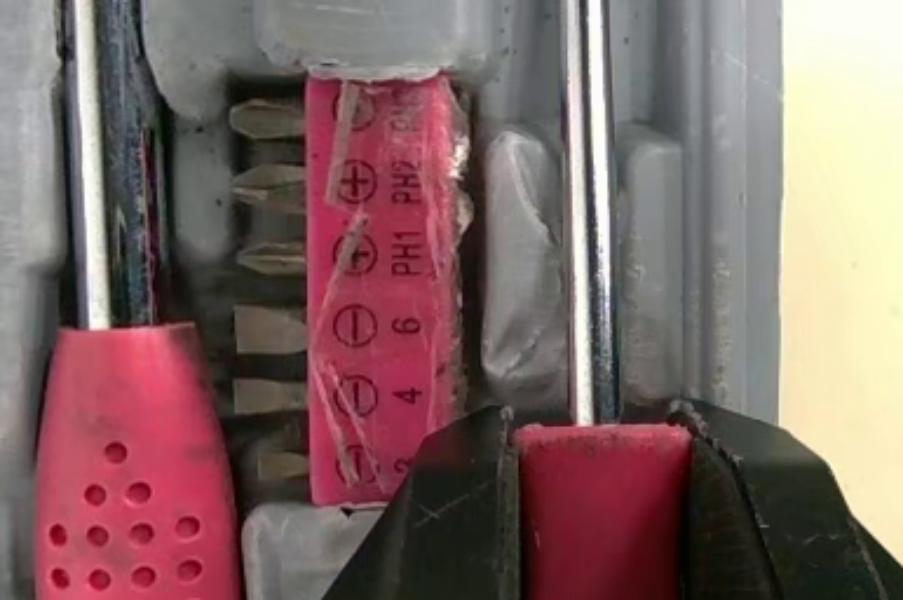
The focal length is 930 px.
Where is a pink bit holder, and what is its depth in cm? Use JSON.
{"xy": [385, 270], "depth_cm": 9.9}
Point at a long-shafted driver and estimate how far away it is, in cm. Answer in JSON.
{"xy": [580, 155], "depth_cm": 10.2}
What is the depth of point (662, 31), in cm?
10.7
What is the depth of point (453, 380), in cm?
10.2
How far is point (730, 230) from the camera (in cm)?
10.7
